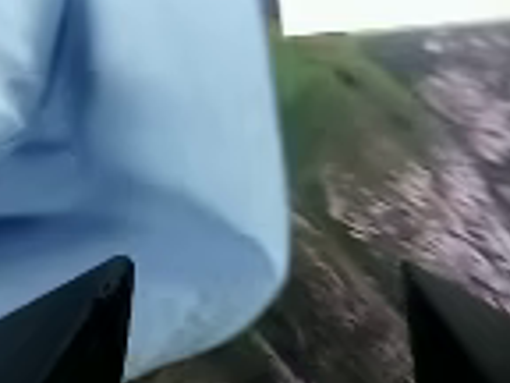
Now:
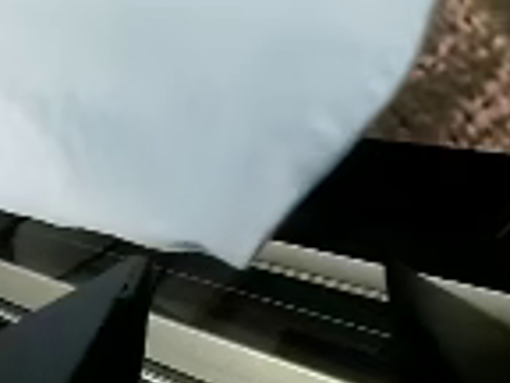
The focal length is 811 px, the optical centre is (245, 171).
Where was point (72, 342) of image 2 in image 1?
on the gripper
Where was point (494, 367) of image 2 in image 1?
on the gripper
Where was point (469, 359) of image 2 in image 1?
on the gripper
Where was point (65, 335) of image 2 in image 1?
on the gripper
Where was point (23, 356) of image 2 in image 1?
on the gripper
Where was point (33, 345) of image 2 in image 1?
on the gripper
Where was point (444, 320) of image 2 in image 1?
on the gripper
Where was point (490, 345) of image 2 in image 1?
on the gripper
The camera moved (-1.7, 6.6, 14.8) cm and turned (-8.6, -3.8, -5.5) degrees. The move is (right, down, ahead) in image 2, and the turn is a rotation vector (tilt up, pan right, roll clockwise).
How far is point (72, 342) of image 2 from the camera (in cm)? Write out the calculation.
Match in image 1: it moves with the camera, so can't triangulate
Depth by eye ≈ 12.1 cm
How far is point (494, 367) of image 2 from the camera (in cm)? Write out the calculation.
Match in image 1: it moves with the camera, so can't triangulate
Depth by eye ≈ 11.5 cm
